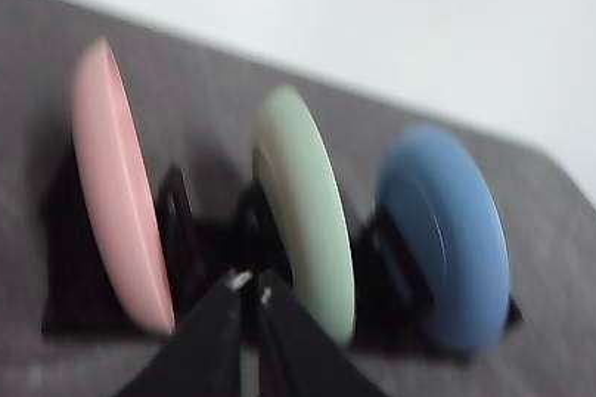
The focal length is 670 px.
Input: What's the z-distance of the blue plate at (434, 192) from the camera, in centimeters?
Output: 50.6 cm
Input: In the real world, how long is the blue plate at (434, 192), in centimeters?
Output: 17.8 cm
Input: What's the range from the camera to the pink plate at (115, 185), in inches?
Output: 13.8 in
